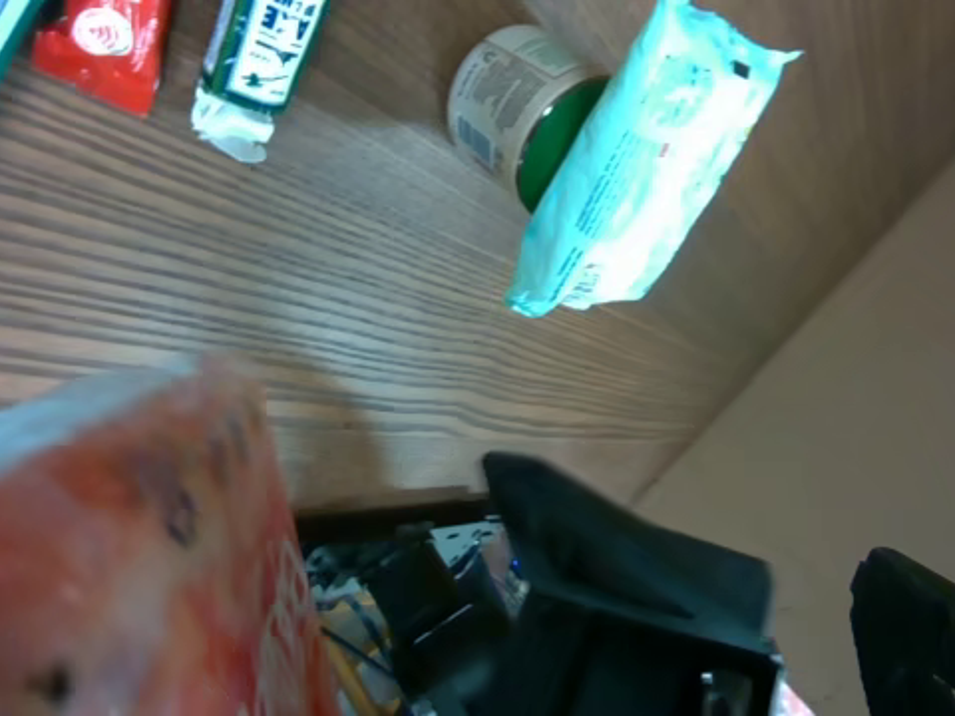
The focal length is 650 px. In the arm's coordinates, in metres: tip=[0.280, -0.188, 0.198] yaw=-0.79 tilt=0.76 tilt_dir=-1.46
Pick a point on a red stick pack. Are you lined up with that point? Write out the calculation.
Red stick pack: pixel (98, 48)
Where the gripper would land if it went straight down: (137, 63)
Gap right in the picture: about -0.008 m
Gap up in the picture: about 0.006 m
Picture right, in the arm's axes = (cos(yaw), sin(yaw)) = (cos(-0.79), sin(-0.79)) = (0.704, -0.710)
Picture up, in the arm's axes = (-sin(yaw), cos(yaw)) = (0.710, 0.704)
Move = gap right * picture right + gap up * picture up = -0.008 * (0.704, -0.710) + 0.006 * (0.710, 0.704) = (-0.001, 0.010) m
New position = tip + move = (0.280, -0.188) + (-0.001, 0.010) = (0.279, -0.178) m
Length of the move = sqrt((-0.001)^2 + 0.010^2) = 0.010 m
Lined up (within 0.02 m)? 0.010 < 0.02, so yes
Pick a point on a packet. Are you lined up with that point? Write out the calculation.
Packet: pixel (691, 88)
Where the gripper would land if it went straight down: (137, 63)
Gap right in the picture: about 0.146 m
Gap up in the picture: about -0.013 m
Picture right, in the arm's axes = (cos(yaw), sin(yaw)) = (cos(-0.79), sin(-0.79)) = (0.704, -0.710)
Picture up, in the arm's axes = (-sin(yaw), cos(yaw)) = (0.710, 0.704)
Move = gap right * picture right + gap up * picture up = 0.146 * (0.704, -0.710) + (-0.013) * (0.710, 0.704) = (0.094, -0.113) m
New position = tip + move = (0.280, -0.188) + (0.094, -0.113) = (0.374, -0.301) m
Length of the move = sqrt(0.094^2 + (-0.113)^2) = 0.147 m
Lined up (within 0.02 m)? 0.147 >= 0.02, so no
